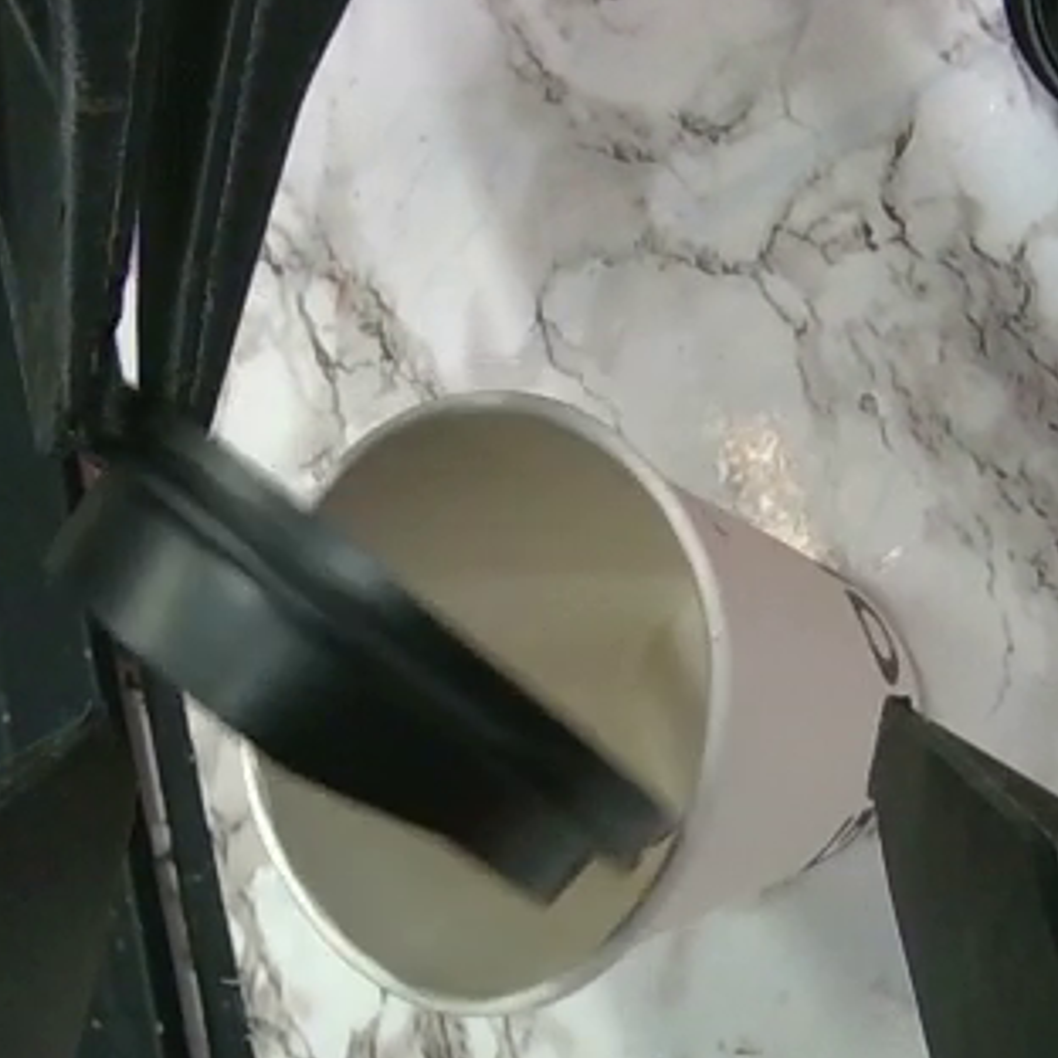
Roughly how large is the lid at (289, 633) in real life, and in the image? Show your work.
True size ≈ 6.5 cm
Endpoints: (95, 486), (589, 861)
Size in pixels = √((589 - 95)² + (861 - 486)²) = 620 px
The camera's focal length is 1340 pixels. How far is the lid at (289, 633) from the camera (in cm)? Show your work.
Depth = focal length × true size / size in pixels = 1340 × 6.5 / 620 = 14.0 cm
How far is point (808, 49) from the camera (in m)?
0.30
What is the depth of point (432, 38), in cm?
37.1
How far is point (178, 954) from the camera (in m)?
0.38
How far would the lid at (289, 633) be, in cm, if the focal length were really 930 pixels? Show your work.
Depth = focal length × true size / size in pixels = 930 × 6.5 / 620 = 9.8 cm
